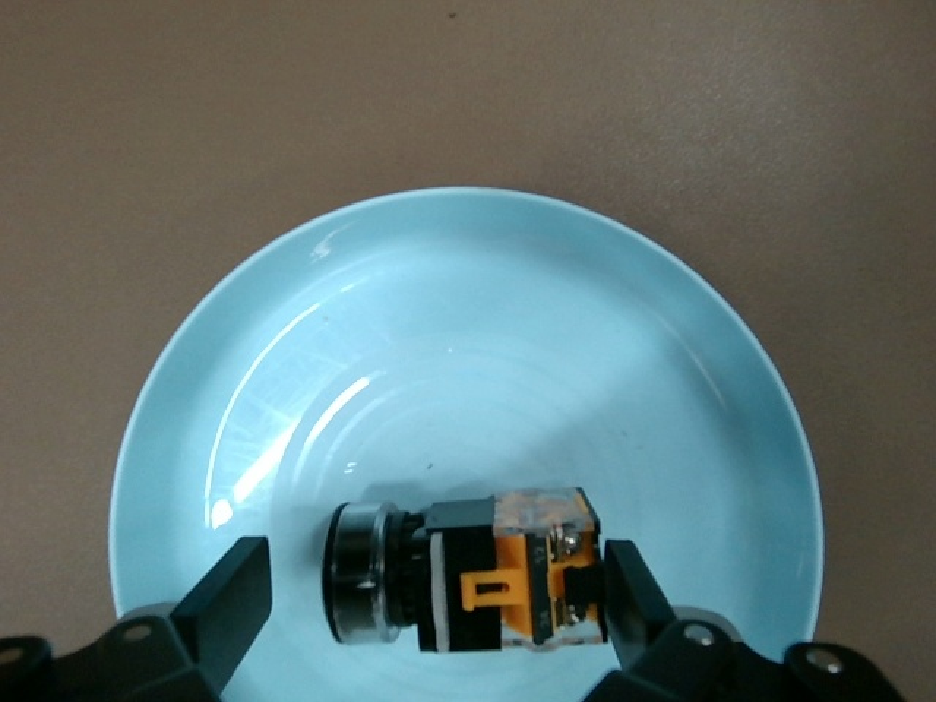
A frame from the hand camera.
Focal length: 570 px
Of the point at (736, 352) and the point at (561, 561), the point at (561, 561) is higher.
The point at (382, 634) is 1.2 in above the tabletop.
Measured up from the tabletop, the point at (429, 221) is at 0.6 in.
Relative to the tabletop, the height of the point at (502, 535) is 1.5 in.
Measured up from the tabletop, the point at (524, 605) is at 1.5 in.
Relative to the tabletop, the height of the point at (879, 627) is 0.0 in.
